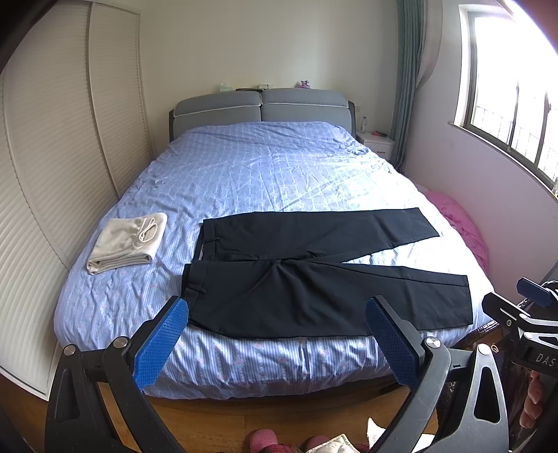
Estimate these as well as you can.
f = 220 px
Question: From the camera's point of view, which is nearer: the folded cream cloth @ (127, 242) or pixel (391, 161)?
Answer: The folded cream cloth @ (127, 242).

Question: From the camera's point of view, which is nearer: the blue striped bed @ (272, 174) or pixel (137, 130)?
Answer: The blue striped bed @ (272, 174).

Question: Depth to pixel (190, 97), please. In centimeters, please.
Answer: ~186.6 cm.

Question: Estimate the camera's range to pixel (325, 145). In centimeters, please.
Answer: ~145.9 cm.

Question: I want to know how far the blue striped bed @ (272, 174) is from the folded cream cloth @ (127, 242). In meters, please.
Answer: ~0.747 m.

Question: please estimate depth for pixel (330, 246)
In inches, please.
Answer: ~26.4 in.

